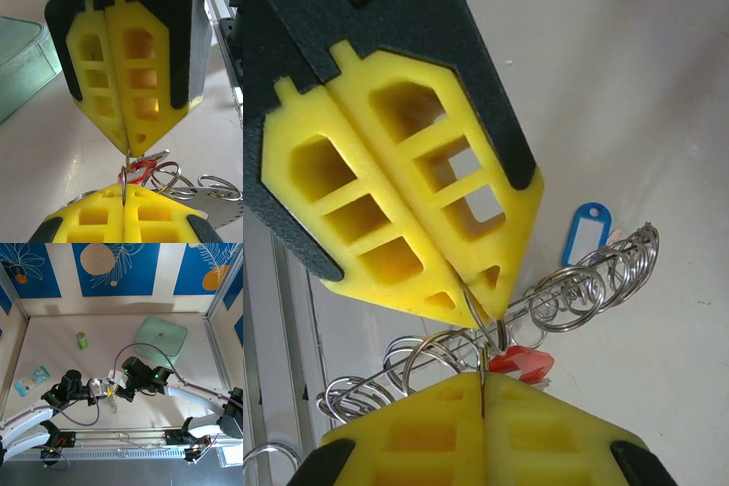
- Between the blue-tagged key seen at (585, 232) and the spot at (415, 282), what's closest to the camera?
- The spot at (415, 282) is the nearer one.
- The spot at (554, 451) closer than 100 mm to the lens?
- Yes.
- How far does the camera sit from the spot at (313, 35)? No need to be exact.
- 64 mm.
- Give an estimate of the distance between the spot at (554, 451) and the blue-tagged key seen at (585, 232). No need to be exact.
- About 194 mm apart.
- Tell me the distance from the camera to the spot at (628, 24). No need to be exact.
- The depth is 284 mm.
